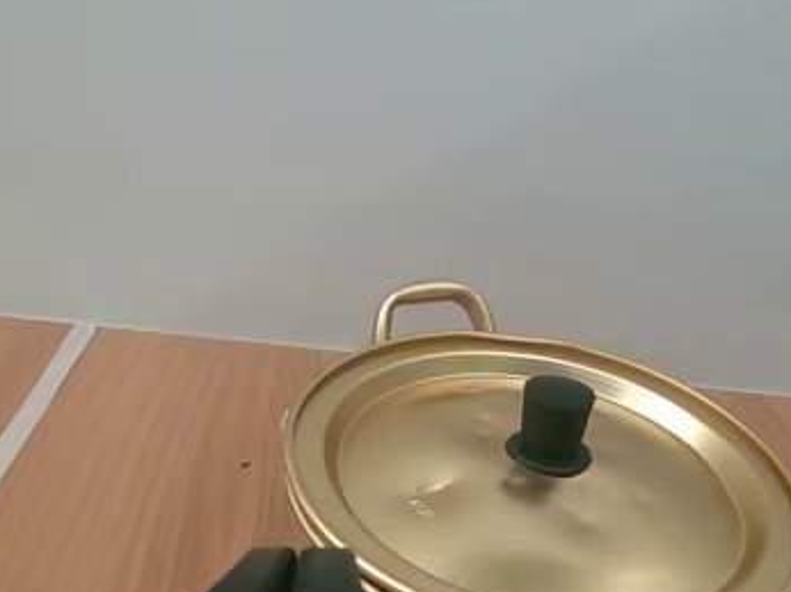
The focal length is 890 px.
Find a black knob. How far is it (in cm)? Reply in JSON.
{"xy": [552, 424], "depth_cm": 27.6}
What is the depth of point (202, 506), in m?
0.368
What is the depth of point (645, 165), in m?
0.446
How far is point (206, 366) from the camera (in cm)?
46.8
